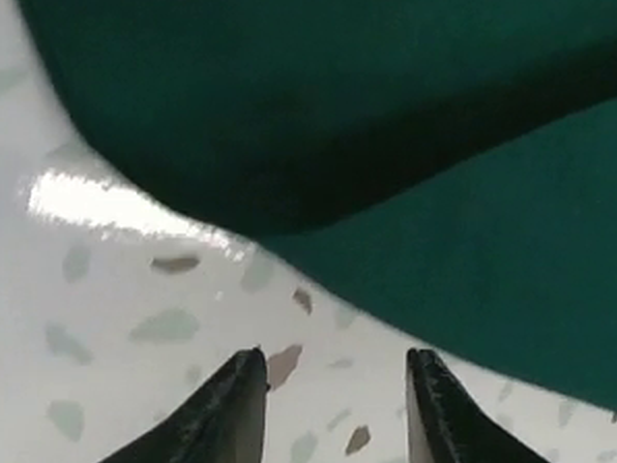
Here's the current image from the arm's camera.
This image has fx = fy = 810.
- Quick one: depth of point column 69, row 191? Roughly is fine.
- 229 mm.
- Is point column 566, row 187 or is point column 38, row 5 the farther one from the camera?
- Point column 566, row 187.
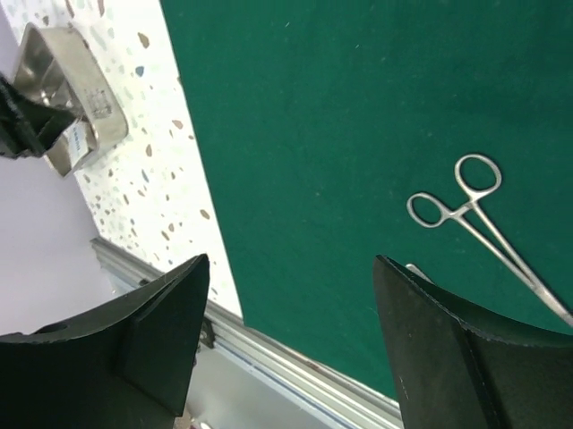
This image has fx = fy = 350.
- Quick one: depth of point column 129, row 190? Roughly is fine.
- 549 mm.
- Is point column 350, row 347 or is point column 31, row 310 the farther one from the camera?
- Point column 31, row 310.
